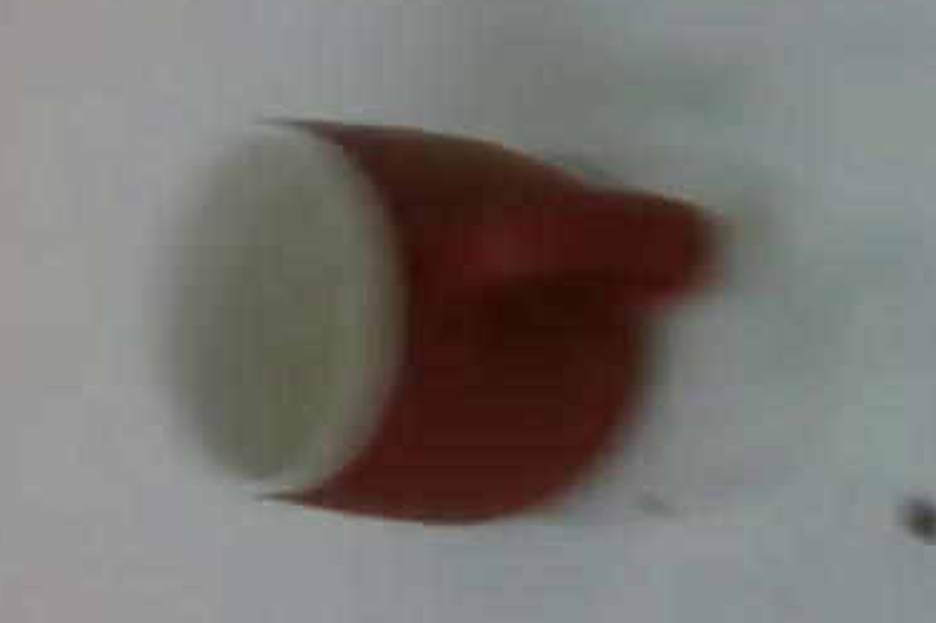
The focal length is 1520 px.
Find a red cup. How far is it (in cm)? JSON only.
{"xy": [409, 319], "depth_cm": 31.0}
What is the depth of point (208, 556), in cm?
48.5
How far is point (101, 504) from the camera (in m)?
0.522
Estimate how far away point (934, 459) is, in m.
0.332
